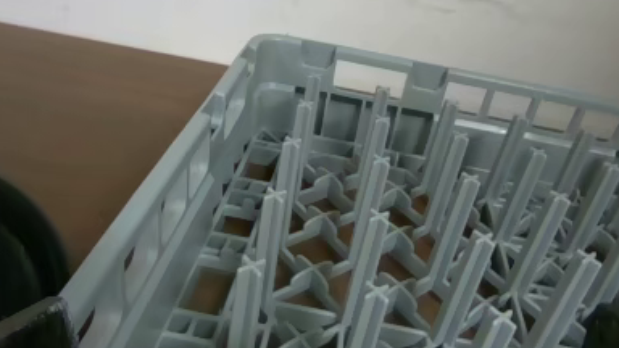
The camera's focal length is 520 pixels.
Point [494, 160] sits 469 mm from the camera.
Judging by eye, point [84, 89] is 521 mm from the camera.
Looking through the camera, point [555, 306] is about 282 mm away.
Point [605, 79] lies at roughly 578 mm from the camera.
Point [600, 70] and point [610, 224] differ in depth, and the closer of them is point [610, 224].
Judging by eye, point [524, 211] is 424 mm from the camera.
A straight line from point [610, 224] to point [524, 211] would be 75 mm long.
